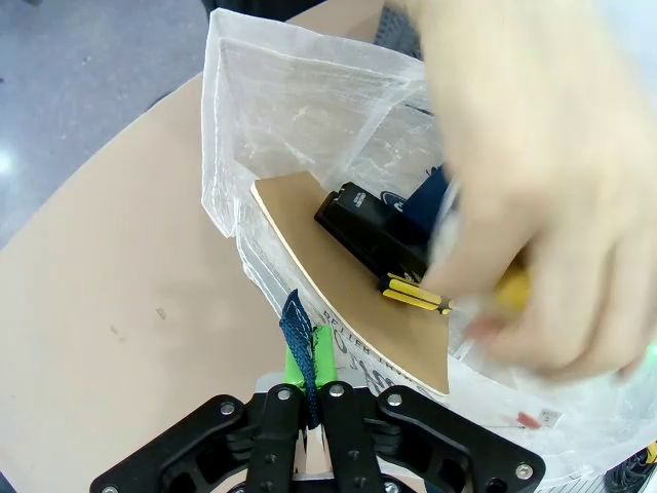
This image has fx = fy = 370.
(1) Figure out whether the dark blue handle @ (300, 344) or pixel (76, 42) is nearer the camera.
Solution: dark blue handle @ (300, 344)
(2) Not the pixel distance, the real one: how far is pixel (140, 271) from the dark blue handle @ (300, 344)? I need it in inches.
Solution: 11.1
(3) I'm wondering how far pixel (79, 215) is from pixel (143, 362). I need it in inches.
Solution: 6.7
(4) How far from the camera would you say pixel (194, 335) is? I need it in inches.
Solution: 13.6
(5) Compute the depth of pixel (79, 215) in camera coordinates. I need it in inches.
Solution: 13.3
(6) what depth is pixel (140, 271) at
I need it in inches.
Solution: 13.5
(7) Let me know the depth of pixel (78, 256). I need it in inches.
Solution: 13.2
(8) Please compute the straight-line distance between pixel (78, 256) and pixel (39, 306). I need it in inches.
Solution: 3.1
